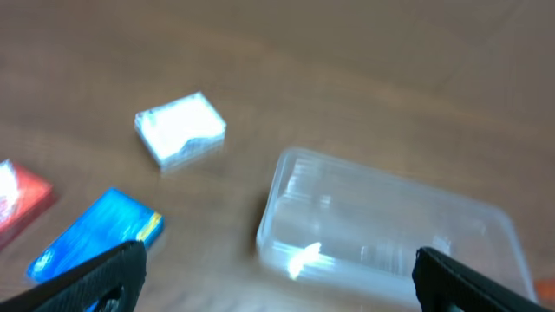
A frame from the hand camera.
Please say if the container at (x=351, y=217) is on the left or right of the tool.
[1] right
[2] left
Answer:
[1]
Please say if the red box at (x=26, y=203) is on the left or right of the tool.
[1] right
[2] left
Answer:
[2]
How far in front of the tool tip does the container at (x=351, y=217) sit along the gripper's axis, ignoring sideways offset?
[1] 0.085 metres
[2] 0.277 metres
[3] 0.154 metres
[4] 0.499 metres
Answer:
[2]
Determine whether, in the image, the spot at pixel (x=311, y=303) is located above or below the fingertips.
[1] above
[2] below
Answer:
[2]
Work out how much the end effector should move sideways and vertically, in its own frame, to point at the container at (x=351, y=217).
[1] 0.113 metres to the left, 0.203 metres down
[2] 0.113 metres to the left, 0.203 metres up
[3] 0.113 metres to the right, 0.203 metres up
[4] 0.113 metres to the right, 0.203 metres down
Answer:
[4]
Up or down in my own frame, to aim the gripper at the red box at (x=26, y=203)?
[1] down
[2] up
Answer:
[1]
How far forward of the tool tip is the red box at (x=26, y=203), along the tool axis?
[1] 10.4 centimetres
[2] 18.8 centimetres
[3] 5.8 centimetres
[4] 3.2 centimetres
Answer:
[2]
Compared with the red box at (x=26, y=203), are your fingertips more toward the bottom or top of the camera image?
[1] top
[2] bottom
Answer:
[2]
